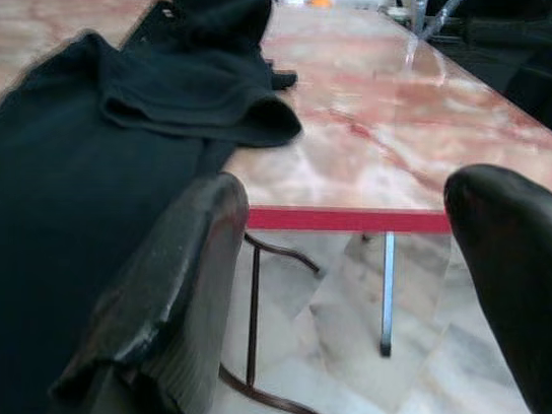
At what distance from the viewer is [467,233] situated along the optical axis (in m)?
0.091

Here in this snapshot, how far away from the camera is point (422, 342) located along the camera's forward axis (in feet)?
3.539

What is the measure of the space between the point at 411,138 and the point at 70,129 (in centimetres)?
23.7

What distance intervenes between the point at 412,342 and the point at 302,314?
299 millimetres

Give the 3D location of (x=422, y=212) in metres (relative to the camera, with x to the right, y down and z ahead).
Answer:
(0.081, 0.003, 0.225)

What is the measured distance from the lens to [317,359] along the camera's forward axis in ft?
3.347

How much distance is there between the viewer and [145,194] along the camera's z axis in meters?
0.219

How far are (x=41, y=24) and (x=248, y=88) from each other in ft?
1.722

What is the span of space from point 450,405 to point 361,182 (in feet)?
2.902

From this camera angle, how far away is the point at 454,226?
3.87 inches

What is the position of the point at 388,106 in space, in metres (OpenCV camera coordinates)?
(0.100, -0.090, 0.363)

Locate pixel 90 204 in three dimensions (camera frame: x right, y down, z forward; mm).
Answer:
(-95, -1, 212)

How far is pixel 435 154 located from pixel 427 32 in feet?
2.046

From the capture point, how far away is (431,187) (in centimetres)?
24.3

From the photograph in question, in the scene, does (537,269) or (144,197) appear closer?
(537,269)

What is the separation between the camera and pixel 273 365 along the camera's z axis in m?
1.002

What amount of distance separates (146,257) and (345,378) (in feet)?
3.317

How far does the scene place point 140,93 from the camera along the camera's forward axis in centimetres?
30.6

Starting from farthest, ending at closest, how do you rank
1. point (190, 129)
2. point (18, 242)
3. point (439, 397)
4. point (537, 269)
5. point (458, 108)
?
point (439, 397) > point (458, 108) > point (190, 129) > point (18, 242) > point (537, 269)

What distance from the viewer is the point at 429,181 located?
0.248 meters

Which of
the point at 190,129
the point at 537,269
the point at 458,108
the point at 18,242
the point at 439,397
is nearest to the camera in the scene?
the point at 537,269

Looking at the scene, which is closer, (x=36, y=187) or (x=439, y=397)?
(x=36, y=187)

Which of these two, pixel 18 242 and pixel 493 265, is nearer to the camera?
pixel 493 265
